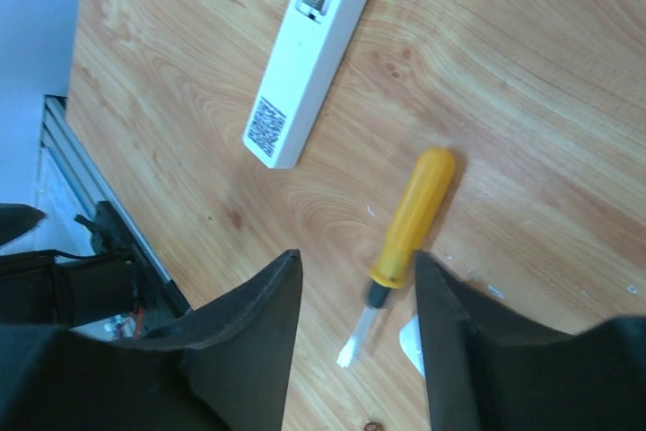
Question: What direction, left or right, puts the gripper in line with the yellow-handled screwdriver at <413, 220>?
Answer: Right.

